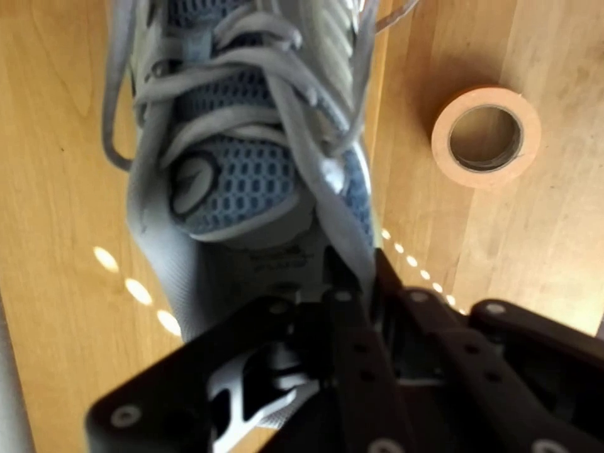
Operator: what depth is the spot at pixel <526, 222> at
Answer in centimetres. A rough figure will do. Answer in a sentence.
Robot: From the lens, the spot at pixel <526, 222> is about 64 cm away.
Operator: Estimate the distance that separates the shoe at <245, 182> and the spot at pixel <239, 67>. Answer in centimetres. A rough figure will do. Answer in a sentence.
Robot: Between the shoe at <245, 182> and the spot at pixel <239, 67>, the distance is 3 cm.
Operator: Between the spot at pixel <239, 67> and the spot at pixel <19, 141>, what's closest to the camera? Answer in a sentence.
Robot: In this photo, of the spot at pixel <239, 67> and the spot at pixel <19, 141>, the one closer to the camera is the spot at pixel <239, 67>.
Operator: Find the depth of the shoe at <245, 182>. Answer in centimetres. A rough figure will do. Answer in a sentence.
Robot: Seen from the camera, the shoe at <245, 182> lies at a depth of 14 cm.
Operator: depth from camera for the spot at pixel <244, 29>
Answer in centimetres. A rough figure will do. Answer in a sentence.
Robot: The camera is separated from the spot at pixel <244, 29> by 14 cm.
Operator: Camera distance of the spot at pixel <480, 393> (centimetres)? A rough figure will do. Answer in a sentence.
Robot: The camera sees the spot at pixel <480, 393> at a depth of 9 cm.
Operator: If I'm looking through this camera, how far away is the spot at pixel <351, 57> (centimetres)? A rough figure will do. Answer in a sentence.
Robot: Relative to the camera, the spot at pixel <351, 57> sits at a depth of 15 cm.
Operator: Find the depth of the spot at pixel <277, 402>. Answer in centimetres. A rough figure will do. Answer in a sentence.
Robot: From the look of it, the spot at pixel <277, 402> is 12 cm from the camera.
